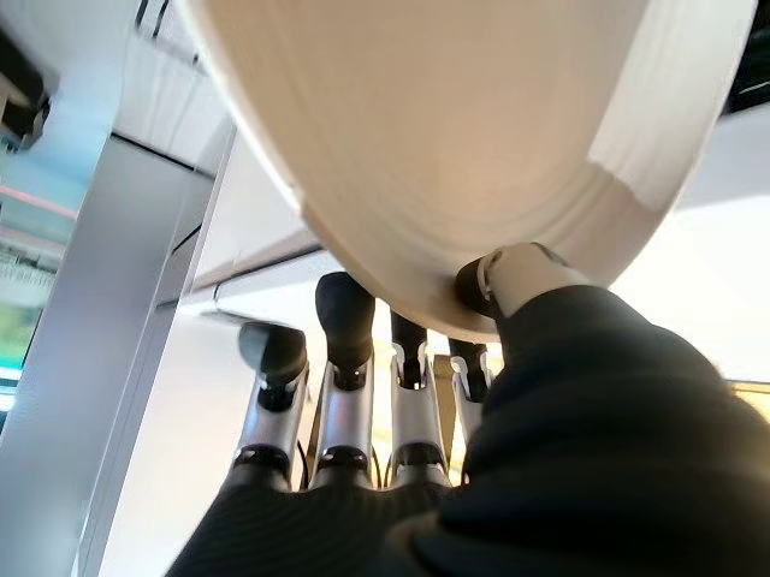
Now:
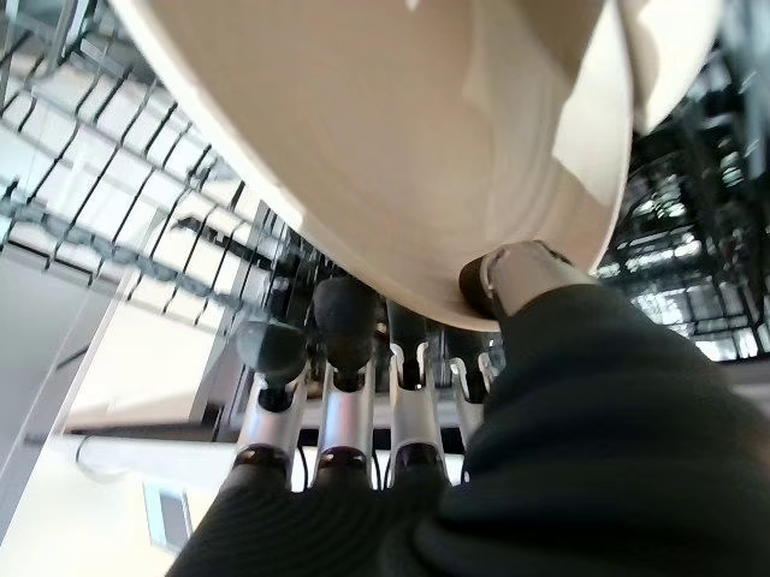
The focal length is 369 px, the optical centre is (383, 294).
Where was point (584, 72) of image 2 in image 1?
out of view
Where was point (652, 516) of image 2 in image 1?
on the gripper
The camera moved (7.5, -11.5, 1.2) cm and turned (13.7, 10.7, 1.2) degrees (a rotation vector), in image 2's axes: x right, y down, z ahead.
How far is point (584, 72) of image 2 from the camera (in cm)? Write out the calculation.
In image 1: out of view, so can't triangulate
Depth ~ 15.4 cm
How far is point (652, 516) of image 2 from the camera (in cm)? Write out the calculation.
In image 1: it moves with the camera, so can't triangulate
Depth ~ 4.1 cm
